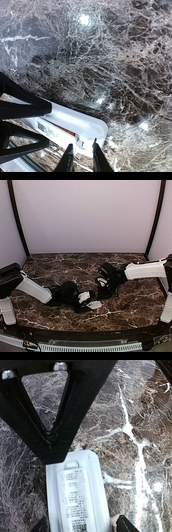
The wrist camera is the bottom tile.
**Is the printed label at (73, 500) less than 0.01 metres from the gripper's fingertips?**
No

